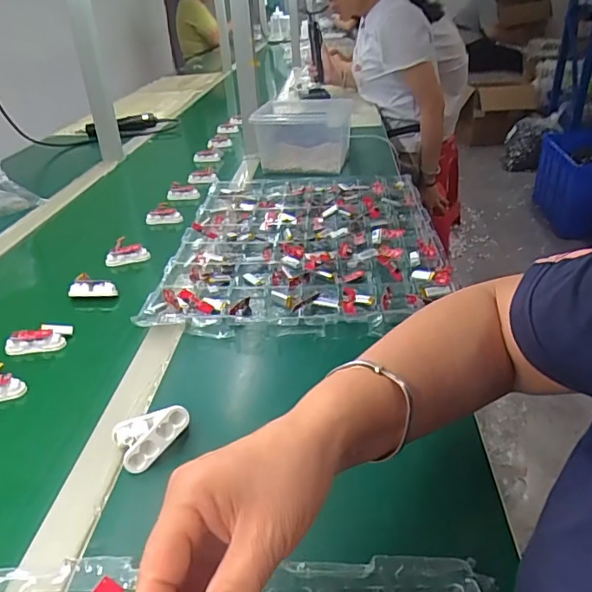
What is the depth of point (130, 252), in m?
0.742
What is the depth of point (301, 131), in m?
1.055
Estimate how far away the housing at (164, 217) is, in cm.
87.7
